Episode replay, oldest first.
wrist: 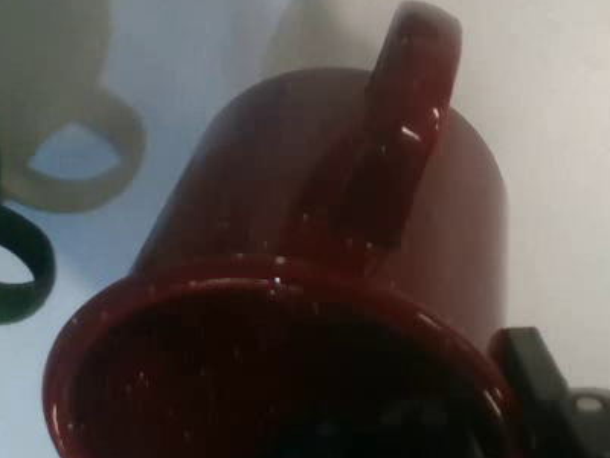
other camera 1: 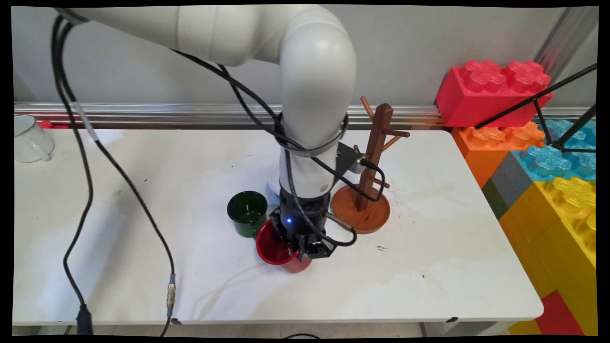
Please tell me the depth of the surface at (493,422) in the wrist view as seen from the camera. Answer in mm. roughly 151 millimeters
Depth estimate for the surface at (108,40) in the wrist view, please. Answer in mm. roughly 284 millimeters
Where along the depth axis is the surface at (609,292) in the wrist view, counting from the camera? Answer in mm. roughly 309 millimeters
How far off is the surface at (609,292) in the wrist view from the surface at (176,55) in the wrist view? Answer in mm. roughly 162 millimeters
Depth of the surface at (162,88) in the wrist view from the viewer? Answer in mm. roughly 289 millimeters
